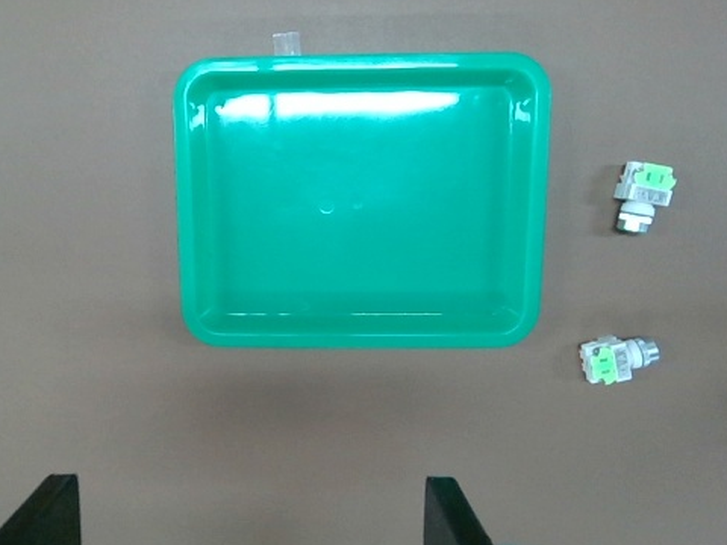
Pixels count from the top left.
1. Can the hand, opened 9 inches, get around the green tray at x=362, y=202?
No
